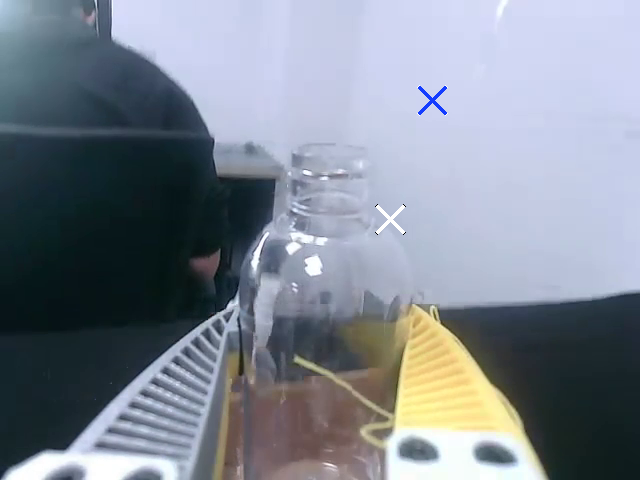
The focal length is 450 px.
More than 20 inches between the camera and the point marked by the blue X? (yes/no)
yes
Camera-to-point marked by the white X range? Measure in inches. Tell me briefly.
Approximately 52.2 inches.
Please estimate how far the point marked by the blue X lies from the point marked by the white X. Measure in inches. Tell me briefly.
13.9 inches
